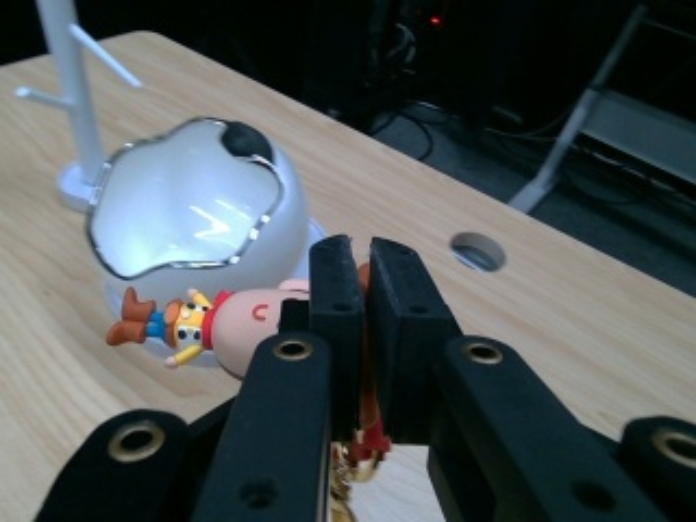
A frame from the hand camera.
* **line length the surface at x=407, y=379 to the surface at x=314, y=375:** 2.0 centimetres
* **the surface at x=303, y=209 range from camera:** 27.8 centimetres
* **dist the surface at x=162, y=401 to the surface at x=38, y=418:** 6.7 centimetres
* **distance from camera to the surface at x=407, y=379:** 8.0 centimetres
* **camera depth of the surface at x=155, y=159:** 31.5 centimetres
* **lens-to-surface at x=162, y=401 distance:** 27.4 centimetres
